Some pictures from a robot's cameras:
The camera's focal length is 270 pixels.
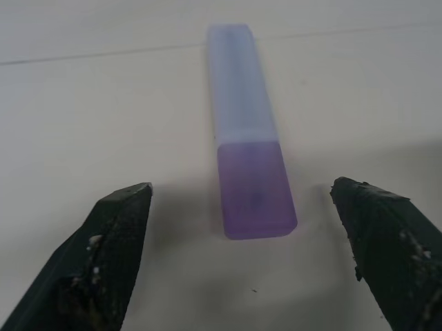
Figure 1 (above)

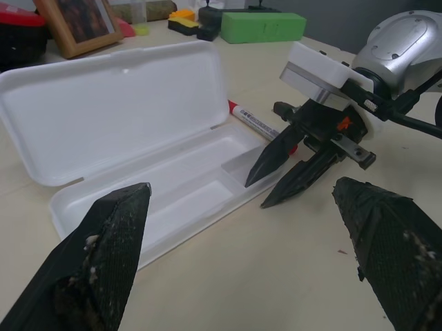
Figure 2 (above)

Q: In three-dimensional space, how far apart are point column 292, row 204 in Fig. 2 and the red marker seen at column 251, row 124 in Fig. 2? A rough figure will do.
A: about 128 millimeters
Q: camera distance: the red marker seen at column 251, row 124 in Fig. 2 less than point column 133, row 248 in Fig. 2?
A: no
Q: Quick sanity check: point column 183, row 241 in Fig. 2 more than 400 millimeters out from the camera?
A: no
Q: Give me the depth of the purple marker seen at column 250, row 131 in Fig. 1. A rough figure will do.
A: about 119 millimeters
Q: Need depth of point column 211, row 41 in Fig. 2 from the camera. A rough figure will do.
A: about 587 millimeters
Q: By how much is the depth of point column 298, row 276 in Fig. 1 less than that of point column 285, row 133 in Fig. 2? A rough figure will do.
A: 144 millimeters
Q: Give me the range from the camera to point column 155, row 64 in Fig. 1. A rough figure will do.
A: about 165 millimeters
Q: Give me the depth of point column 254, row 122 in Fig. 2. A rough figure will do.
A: about 337 millimeters
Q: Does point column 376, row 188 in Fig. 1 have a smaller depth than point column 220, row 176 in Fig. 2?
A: yes
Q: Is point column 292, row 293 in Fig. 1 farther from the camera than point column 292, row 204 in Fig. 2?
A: no
